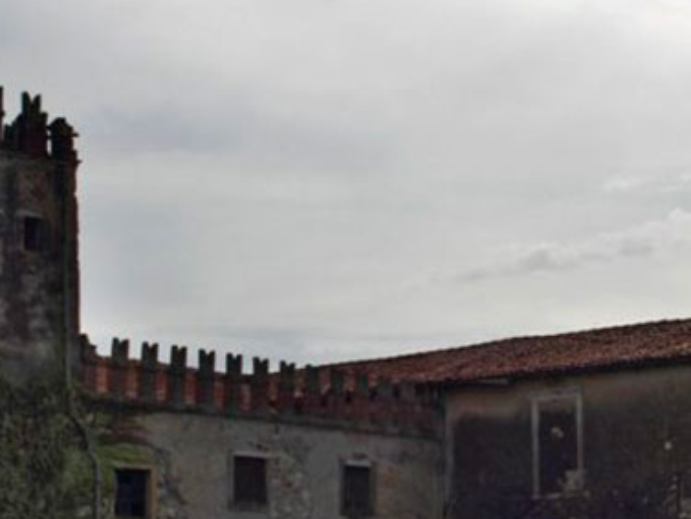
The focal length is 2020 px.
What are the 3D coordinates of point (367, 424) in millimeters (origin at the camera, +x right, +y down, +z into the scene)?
(371, 2780, 33941)

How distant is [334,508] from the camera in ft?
109

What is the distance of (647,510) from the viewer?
3189 centimetres

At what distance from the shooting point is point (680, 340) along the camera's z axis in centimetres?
3278

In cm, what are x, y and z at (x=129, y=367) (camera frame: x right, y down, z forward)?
(-327, 164, 3066)

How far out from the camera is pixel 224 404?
1255 inches

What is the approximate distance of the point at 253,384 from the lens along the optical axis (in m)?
32.4

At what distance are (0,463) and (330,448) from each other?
21.6 feet

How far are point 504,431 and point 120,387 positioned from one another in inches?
286

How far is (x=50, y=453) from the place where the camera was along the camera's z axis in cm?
2930

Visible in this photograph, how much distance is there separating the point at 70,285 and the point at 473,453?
8345mm

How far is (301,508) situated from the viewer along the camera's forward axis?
32647 mm

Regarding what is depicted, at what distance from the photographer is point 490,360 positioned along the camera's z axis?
3566 cm

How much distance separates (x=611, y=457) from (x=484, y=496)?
9.03 ft

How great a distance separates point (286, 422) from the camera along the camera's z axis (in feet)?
108

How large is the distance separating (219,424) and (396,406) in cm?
395

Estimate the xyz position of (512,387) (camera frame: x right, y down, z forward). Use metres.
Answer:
(2.83, 2.18, 34.11)

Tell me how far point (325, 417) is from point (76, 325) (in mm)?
5188
